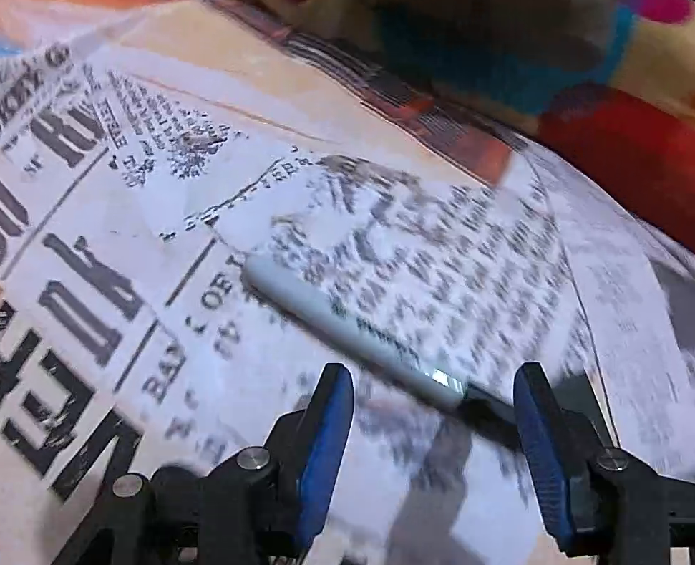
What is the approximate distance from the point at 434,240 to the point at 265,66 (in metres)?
0.13

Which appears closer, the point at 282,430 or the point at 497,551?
the point at 282,430

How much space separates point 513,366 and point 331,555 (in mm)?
96

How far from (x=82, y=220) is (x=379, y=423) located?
0.14 metres

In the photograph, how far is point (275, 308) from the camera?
0.509 ft

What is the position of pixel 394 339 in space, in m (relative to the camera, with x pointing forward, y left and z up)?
(0.153, -0.016, -0.020)

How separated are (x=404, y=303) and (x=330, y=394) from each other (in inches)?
2.49

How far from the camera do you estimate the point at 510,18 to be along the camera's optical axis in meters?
0.17

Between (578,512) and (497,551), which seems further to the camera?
(497,551)

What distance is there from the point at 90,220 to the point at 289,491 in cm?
14.5

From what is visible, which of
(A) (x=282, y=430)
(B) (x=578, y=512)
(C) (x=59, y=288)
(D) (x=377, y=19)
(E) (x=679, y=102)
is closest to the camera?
(B) (x=578, y=512)

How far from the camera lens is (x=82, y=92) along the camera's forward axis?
0.615 feet

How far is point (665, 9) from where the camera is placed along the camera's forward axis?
0.580 feet

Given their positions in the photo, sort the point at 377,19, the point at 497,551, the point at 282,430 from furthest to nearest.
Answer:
the point at 377,19 > the point at 497,551 > the point at 282,430

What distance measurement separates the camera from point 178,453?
13.2cm

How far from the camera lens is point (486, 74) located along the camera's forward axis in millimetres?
235

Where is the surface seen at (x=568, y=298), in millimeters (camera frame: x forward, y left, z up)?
(170, -94, -7)

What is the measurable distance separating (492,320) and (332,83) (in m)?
0.14

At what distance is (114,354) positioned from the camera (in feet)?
0.47

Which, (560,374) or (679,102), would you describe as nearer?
(560,374)

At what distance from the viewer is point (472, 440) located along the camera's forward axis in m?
0.14

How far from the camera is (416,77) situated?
0.849 ft

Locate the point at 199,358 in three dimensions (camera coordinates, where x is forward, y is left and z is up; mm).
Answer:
(145, 52, -26)
